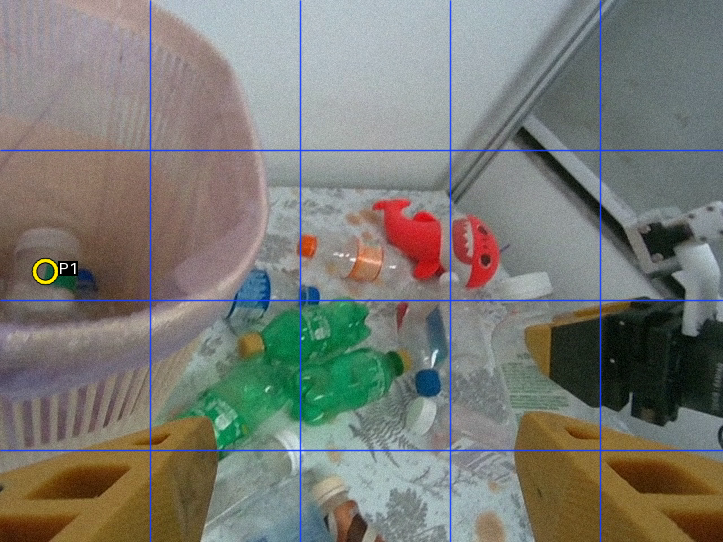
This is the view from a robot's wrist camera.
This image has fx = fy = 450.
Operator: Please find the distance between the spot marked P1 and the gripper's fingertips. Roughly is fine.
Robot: 32 cm
